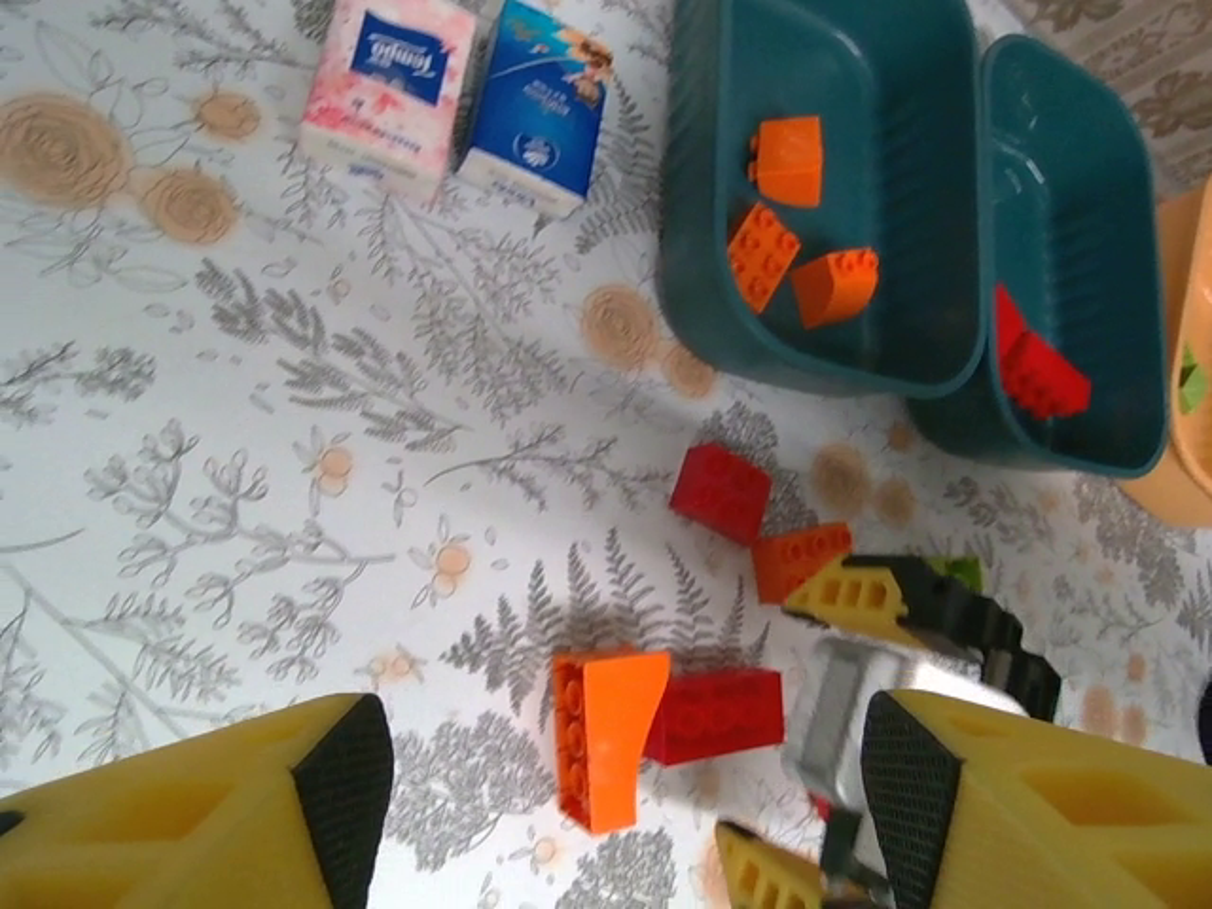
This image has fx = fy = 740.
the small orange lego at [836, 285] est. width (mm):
41
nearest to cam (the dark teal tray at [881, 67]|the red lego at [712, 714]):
red lego
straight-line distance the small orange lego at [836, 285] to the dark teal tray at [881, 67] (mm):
162
